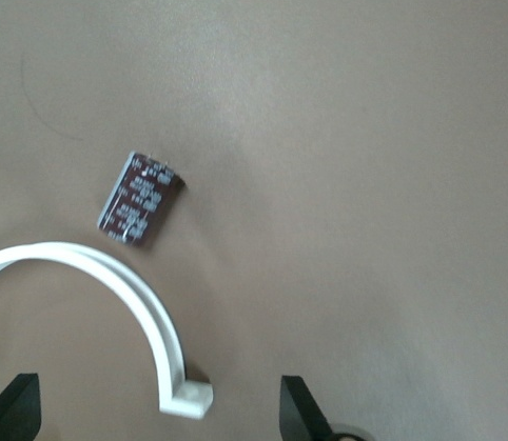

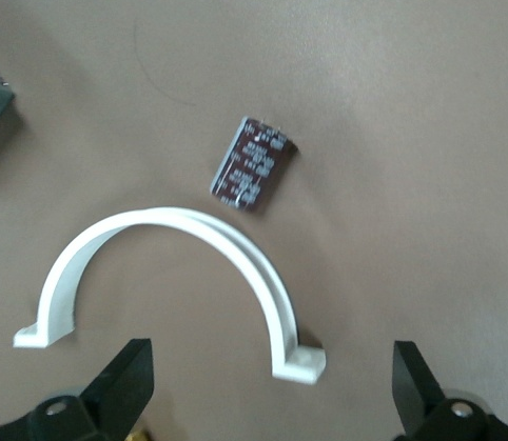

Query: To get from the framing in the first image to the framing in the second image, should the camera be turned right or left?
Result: Left.
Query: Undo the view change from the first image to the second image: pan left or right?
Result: Right.
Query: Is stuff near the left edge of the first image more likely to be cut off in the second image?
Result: No.
